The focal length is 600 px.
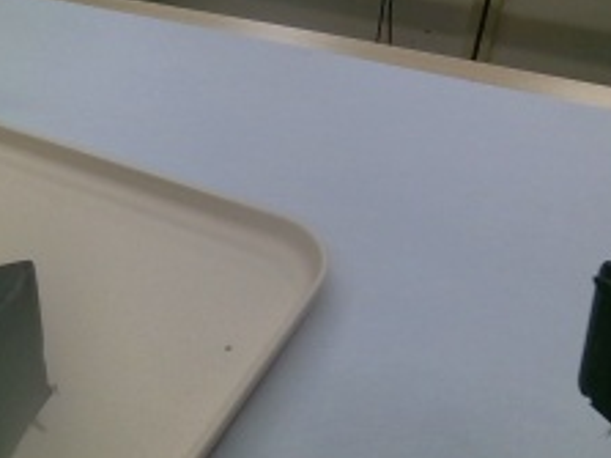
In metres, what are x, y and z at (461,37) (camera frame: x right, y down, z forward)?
(0.363, -0.450, 1.444)

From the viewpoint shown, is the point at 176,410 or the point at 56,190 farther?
the point at 56,190

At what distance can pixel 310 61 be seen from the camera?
45.3 centimetres

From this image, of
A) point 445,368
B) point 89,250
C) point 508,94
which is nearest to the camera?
point 445,368

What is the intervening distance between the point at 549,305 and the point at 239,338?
0.416 ft

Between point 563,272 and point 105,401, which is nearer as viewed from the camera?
point 105,401

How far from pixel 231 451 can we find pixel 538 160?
24.9 centimetres

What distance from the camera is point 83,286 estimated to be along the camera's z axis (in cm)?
23.6

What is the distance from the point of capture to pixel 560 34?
1382 millimetres

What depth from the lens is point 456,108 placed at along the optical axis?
39.9 centimetres

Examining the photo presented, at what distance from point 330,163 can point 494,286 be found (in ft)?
0.384

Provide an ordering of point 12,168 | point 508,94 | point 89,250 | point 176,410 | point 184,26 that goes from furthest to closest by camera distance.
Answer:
point 184,26 → point 508,94 → point 12,168 → point 89,250 → point 176,410

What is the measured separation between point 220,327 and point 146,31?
35.5 centimetres

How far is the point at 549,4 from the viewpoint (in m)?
1.363

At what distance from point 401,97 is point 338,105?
0.046 metres

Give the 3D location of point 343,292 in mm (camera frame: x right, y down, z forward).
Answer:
(15, 26, 248)

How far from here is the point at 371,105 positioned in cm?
39.5

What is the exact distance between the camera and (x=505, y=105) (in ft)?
1.327

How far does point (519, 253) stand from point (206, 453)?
17.0 centimetres

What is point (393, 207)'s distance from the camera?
0.300m

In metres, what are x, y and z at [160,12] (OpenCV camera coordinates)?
(-0.150, -0.222, 0.606)

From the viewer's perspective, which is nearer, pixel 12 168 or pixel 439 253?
pixel 439 253

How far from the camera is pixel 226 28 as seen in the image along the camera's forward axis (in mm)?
572
